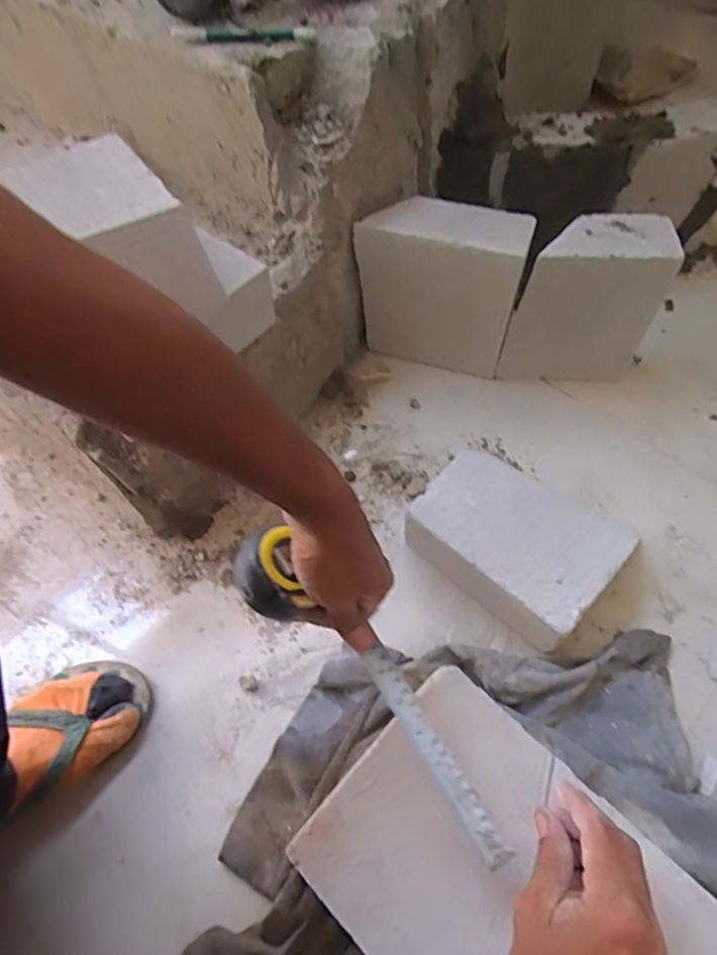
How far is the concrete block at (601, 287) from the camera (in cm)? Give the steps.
Endpoints: (496, 378), (670, 222)
True span: about 29.0 cm
Span in pixels = sqrt((670 - 496)^2 + (378 - 222)^2) = 234 px
Focal length: about 560 px
Depth = focal length * true span / span in pixels = 560 * 29.0 / 234 = 69.4 cm
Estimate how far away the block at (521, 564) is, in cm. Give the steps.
Endpoints: (434, 477), (594, 602)
True span: about 21.8 cm
Span in pixels = sqrt((594 - 434)^2 + (602 - 477)^2) = 203 px
Depth = focal length * true span / span in pixels = 560 * 21.8 / 203 = 60.1 cm
